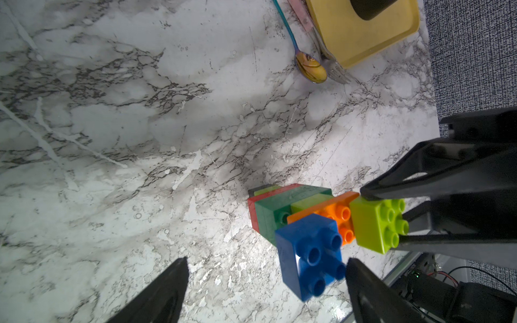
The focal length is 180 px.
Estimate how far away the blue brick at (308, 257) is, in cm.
9.3
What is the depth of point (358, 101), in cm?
31.8
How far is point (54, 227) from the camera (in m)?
0.15
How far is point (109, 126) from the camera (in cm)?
16.4
